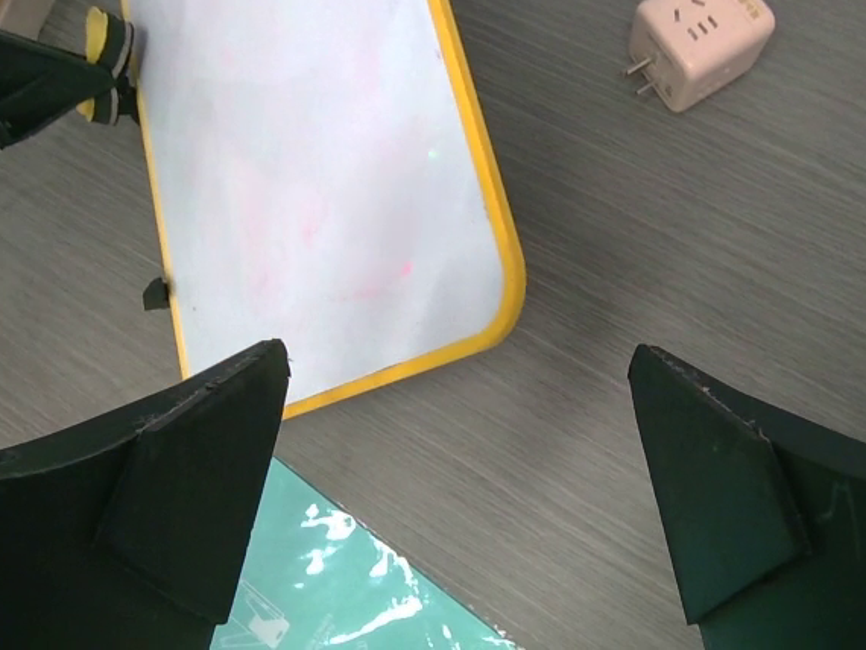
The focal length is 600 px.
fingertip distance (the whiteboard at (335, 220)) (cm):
13.6
